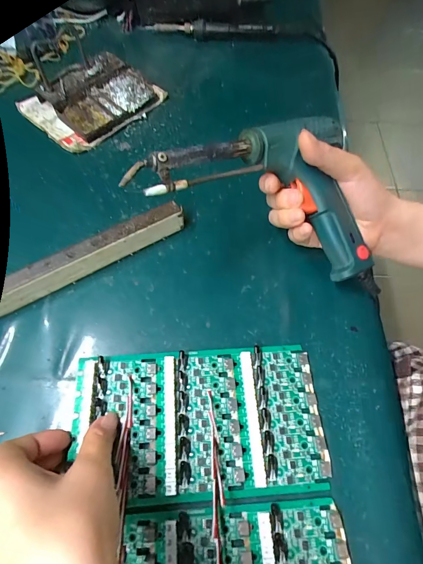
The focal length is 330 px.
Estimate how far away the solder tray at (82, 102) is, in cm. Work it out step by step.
Edges: (15, 105), (167, 93)
Physical size ≈ 18.9 cm
Size in pixels = √((167 - 15)² + (105 - 93)²) = 152 px
Distance from the camera = focal length × physical size / size in pixels = 330 × 18.9 / 152 = 41.0 cm
